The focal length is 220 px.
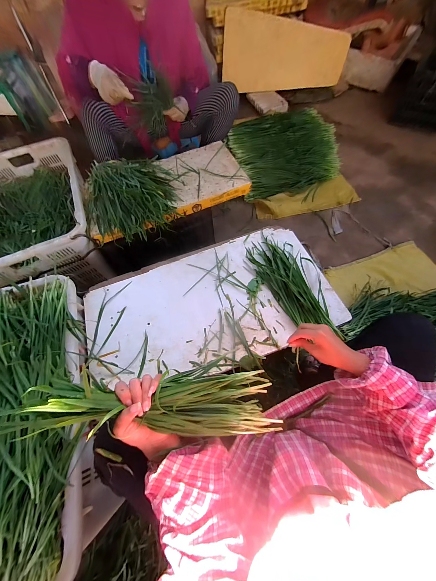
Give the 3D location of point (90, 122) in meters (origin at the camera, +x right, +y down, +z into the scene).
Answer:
(-0.527, -0.696, 0.896)

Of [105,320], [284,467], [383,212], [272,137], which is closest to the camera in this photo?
[284,467]

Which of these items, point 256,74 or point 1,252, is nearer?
point 1,252

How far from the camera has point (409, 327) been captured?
1.348 feet

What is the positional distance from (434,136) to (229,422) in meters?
1.888

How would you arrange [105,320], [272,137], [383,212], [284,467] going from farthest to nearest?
[272,137]
[383,212]
[105,320]
[284,467]

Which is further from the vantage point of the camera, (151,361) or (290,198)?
(290,198)

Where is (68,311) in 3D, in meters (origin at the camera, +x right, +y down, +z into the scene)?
(-0.386, 0.053, 0.559)

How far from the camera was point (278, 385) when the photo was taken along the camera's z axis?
75.2 cm

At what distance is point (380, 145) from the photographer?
1317 mm

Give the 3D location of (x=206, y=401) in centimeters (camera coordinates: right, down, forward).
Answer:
(-1.7, 16.7, 32.4)

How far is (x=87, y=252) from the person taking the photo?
2.651ft

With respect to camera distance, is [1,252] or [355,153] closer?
[1,252]

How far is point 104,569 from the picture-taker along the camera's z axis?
22.15 inches

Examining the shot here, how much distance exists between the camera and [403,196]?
1.074 metres

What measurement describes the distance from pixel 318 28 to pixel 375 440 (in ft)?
6.789

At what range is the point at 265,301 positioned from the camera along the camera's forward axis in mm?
627

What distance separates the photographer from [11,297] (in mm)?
592

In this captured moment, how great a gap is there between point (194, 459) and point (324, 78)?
2114 millimetres

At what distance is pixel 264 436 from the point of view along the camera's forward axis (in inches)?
16.99

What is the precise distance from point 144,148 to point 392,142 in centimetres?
142.0

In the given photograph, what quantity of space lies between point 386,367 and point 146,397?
0.348m

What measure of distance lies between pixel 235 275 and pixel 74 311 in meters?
0.465
